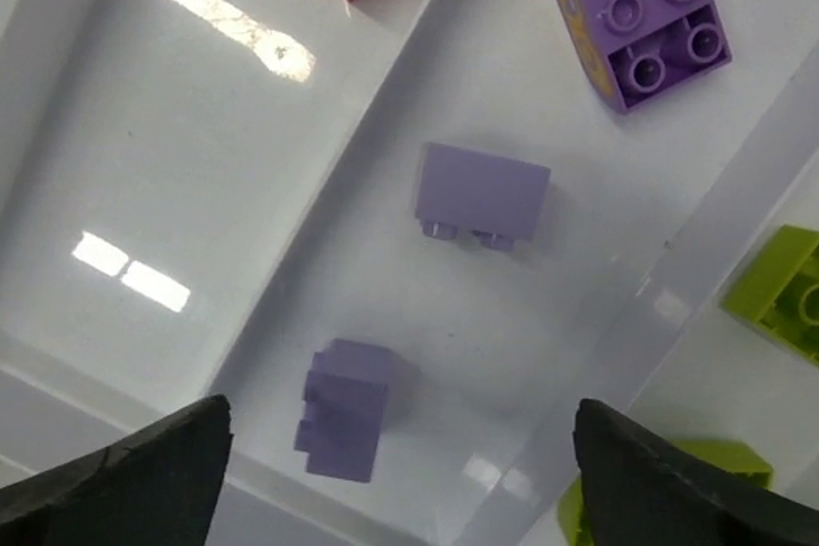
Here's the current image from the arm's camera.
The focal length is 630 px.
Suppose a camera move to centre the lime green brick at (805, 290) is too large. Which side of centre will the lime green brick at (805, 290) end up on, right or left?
Left
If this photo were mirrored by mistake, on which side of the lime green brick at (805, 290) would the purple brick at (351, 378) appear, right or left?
Right
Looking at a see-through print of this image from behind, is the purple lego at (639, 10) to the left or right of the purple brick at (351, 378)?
Left
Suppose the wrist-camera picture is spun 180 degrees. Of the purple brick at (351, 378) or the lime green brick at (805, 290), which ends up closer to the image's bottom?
The lime green brick
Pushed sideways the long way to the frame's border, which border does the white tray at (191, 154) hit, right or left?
Right
